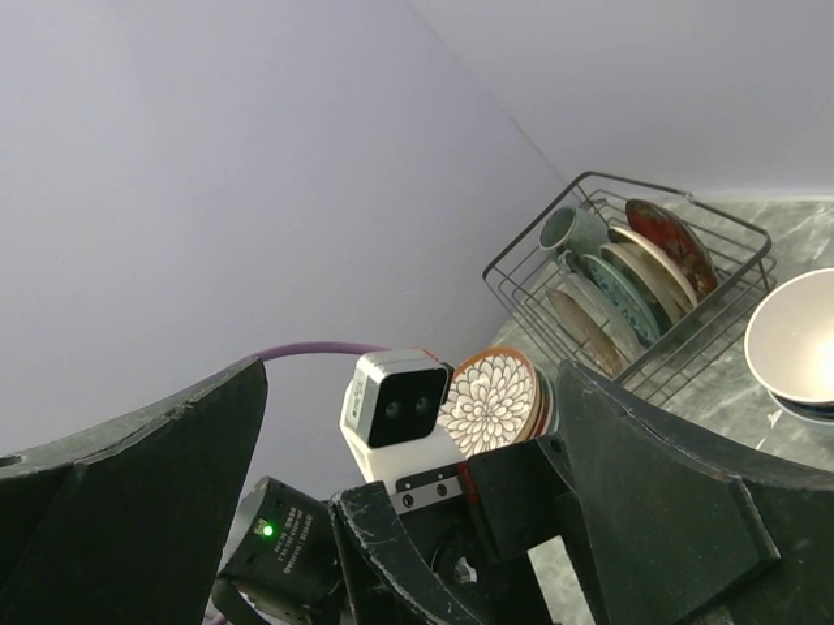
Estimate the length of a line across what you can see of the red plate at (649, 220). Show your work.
Actual span ≈ 3.6 cm
Opposite edges: (664, 251), (689, 228)
Span in pixels = √((689 − 664)² + (251 − 228)²) = 34 px
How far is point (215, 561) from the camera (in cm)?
11.6
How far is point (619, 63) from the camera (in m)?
0.66
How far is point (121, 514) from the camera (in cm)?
8.1
